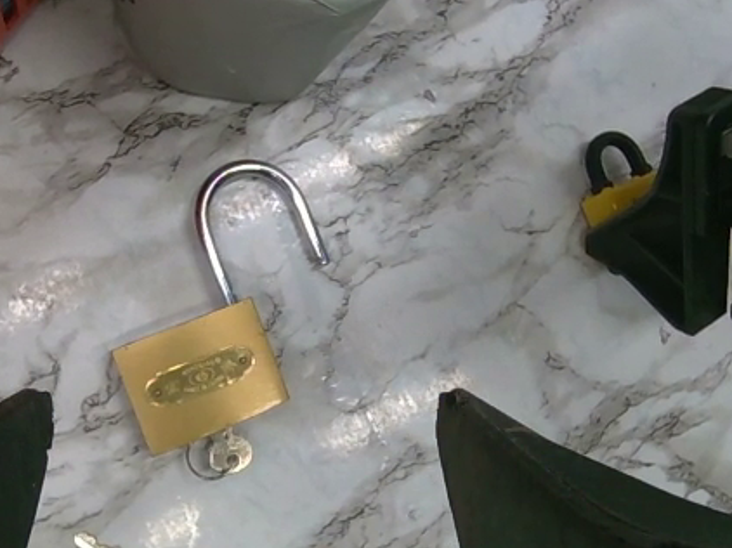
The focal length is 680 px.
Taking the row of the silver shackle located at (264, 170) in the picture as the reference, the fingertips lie below it.
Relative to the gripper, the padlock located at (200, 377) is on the left.
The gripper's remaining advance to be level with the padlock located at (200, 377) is 89 millimetres.
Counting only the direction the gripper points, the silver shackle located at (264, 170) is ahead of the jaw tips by 173 millimetres.
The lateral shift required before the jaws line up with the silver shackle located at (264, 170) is 3 millimetres to the right.
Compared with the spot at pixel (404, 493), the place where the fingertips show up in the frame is higher.
